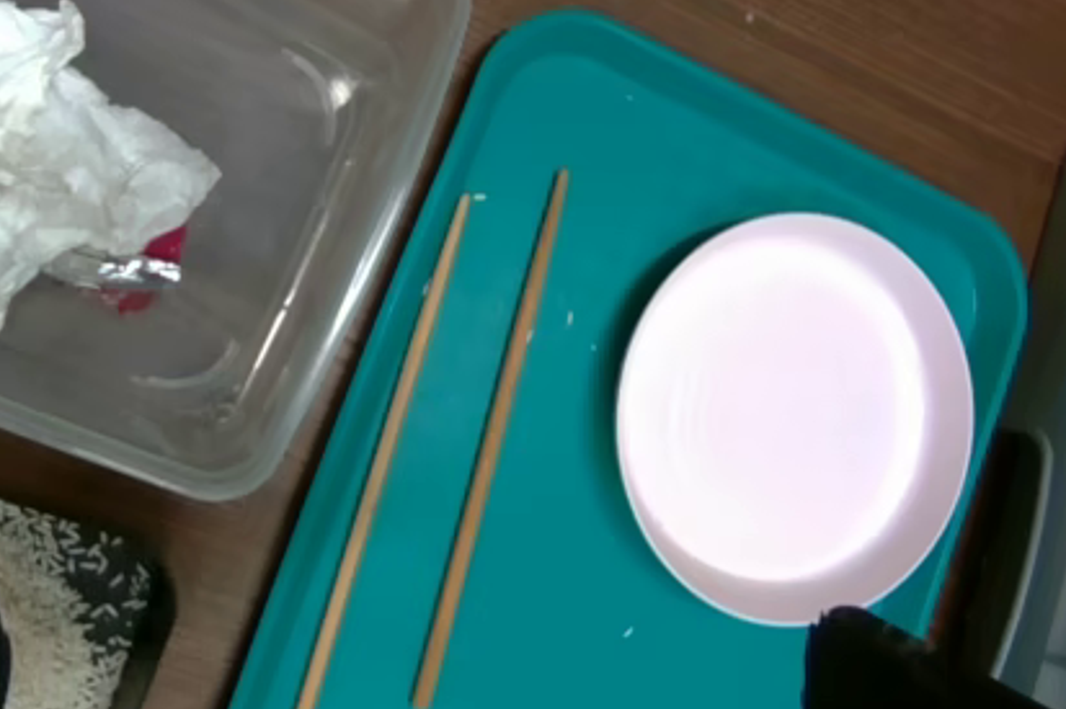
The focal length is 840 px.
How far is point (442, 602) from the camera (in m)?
0.357
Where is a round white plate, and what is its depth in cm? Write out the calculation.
Position in the image: (796, 418)
Edges: (794, 215), (794, 622)
Size in pixels = 622 - 215 = 407 px
Real size ≈ 18.7 cm
Distance = focal length × real size / size in pixels = 840 × 18.7 / 407 = 38.6 cm
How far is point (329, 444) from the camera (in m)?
0.342
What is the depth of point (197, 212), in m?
0.337
